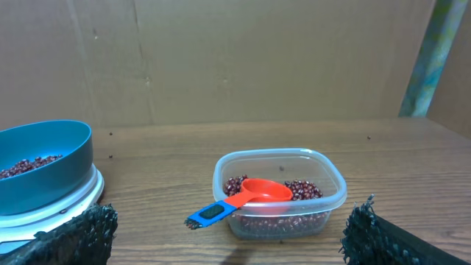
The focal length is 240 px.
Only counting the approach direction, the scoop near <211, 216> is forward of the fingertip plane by 9 cm.
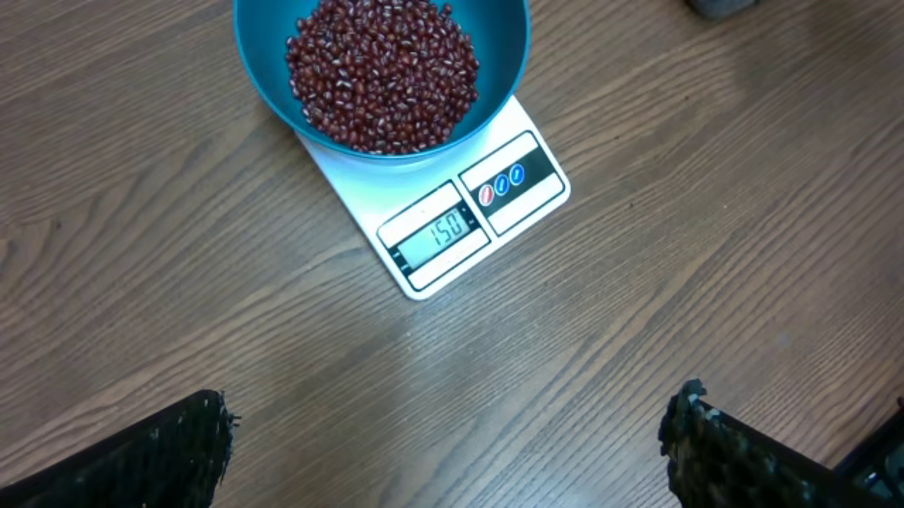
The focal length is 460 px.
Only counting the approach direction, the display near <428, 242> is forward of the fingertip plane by 23 cm.
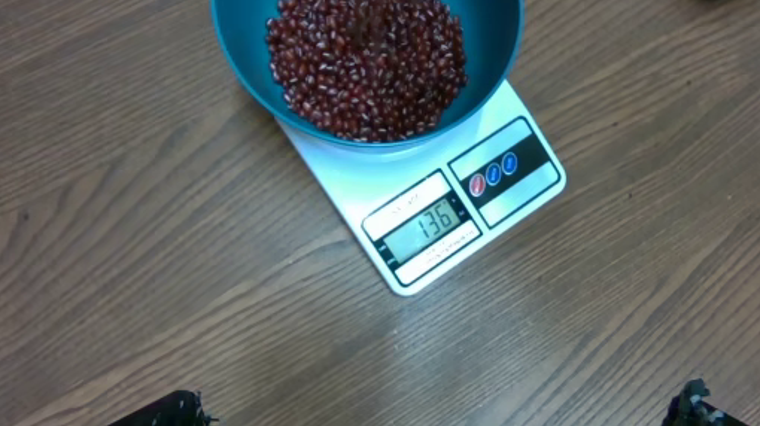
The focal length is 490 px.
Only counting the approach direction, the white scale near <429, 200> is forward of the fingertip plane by 24 cm.
